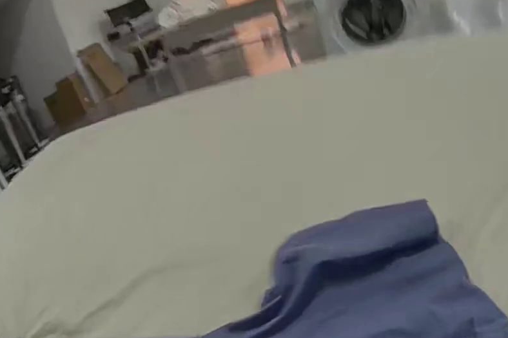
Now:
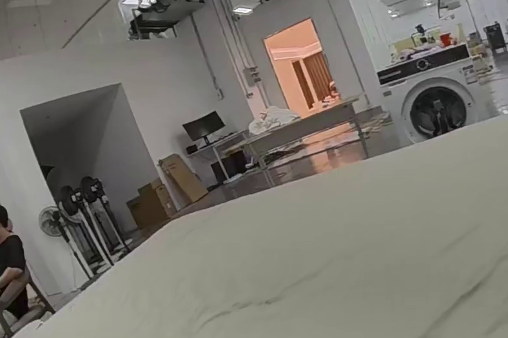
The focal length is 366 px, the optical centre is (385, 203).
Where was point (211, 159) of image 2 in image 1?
[133, 47]
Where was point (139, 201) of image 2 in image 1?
[56, 96]
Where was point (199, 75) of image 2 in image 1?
out of view
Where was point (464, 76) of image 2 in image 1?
out of view
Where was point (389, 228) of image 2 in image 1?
[226, 223]
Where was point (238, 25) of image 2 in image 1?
out of view
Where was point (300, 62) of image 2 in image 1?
out of view
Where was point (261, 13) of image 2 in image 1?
out of view
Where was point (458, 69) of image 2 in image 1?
out of view
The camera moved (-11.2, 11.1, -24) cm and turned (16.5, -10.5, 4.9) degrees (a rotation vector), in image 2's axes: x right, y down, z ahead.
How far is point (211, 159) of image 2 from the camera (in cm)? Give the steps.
Match in image 1: (133, 47)
Lens distortion: too large to triangulate
Depth ≈ 621.5 cm
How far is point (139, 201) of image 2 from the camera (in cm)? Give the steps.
Match in image 1: (56, 96)
Lens distortion: too large to triangulate
Depth ≈ 515.6 cm
